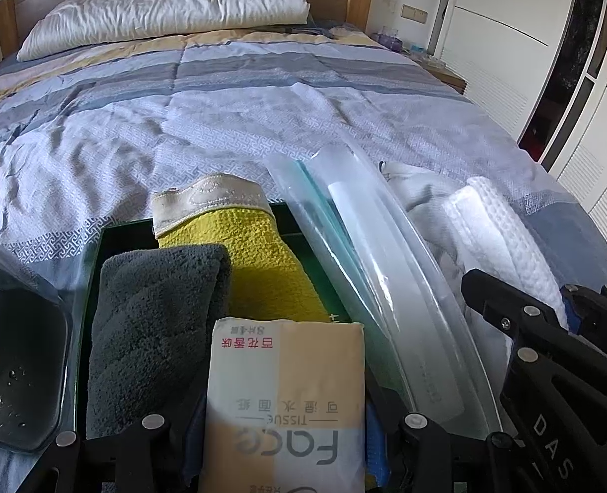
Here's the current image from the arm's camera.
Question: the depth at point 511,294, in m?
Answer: Close to 0.103 metres.

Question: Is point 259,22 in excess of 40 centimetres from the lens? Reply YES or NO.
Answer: YES.

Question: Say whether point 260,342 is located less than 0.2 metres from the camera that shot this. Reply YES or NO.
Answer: YES.

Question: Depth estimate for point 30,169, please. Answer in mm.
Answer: Somewhere near 268 millimetres.

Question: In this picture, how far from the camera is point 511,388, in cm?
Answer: Roughly 6.5 centimetres from the viewpoint.

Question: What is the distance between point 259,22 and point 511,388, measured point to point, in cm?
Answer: Around 109.7 centimetres.

